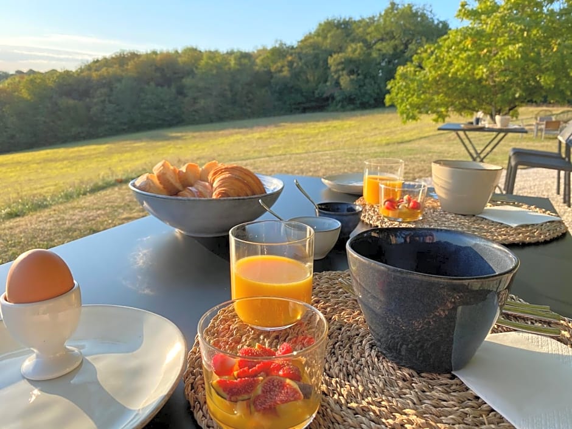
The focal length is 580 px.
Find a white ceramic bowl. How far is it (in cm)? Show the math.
Location: (208, 209)
Edge pixels: (148, 213), (275, 202)
Size in pixels = sqrt((275 - 148)^2 + (213 - 202)^2) = 127 px
True size: about 18.9 cm
Depth = focal length * true size / size in pixels = 580 * 18.9 / 127 = 86.3 cm
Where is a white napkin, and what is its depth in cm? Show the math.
Location: (515, 215)
Edge pixels: (476, 215), (560, 219)
Size in pixels = sqrt((560 - 476)^2 + (219 - 215)^2) = 84 px
True size: about 13.6 cm
Depth = focal length * true size / size in pixels = 580 * 13.6 / 84 = 93.9 cm
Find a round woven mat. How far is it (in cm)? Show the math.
Location: (472, 224)
Edge pixels: (362, 213), (565, 231)
Size in pixels = sqrt((565 - 362)^2 + (231 - 213)^2) = 204 px
True size: about 31.8 cm
Depth = focal length * true size / size in pixels = 580 * 31.8 / 204 = 90.4 cm
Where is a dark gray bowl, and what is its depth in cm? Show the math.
Location: (429, 292)
Edge pixels: (350, 271), (500, 310)
Size in pixels = sqrt((500 - 350)^2 + (310 - 271)^2) = 155 px
True size: about 14.2 cm
Depth = focal length * true size / size in pixels = 580 * 14.2 / 155 = 53.1 cm
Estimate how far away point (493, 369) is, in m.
0.537
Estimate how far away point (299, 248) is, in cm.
64.5
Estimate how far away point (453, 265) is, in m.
0.593
